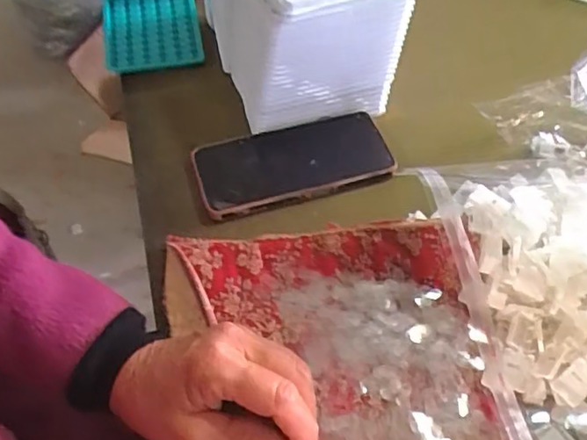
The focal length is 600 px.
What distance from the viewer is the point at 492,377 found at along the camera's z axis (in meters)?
0.39

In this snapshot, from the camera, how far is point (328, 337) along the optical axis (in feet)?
1.35

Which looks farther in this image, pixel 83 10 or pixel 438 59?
pixel 83 10

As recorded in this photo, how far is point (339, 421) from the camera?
0.38 m

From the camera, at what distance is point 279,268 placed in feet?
1.47

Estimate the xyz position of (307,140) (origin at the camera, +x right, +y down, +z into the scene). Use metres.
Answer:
(0.013, -0.069, 0.523)

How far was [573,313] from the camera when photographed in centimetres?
39.1

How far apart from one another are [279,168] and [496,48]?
0.43 m

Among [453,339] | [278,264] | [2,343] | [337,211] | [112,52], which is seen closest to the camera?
[2,343]

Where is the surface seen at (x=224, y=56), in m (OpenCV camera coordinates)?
(-0.068, -0.161, 0.598)

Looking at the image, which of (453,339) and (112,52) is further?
(112,52)

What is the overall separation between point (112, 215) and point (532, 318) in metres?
1.16

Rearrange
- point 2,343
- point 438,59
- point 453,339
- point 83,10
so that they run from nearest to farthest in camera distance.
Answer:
point 2,343, point 453,339, point 438,59, point 83,10

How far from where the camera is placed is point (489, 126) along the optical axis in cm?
52.9

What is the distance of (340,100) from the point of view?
0.54 m

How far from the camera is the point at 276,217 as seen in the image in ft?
1.58

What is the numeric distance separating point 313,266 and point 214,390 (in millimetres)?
141

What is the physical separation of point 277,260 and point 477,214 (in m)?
0.15

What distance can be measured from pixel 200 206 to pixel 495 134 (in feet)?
0.88

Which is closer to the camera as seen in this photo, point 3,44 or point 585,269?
point 585,269

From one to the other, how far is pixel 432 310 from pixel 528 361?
0.238 feet

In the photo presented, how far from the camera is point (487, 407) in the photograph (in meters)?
0.38

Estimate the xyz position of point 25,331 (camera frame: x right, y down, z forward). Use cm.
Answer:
(-16.2, 6.8, 36.7)
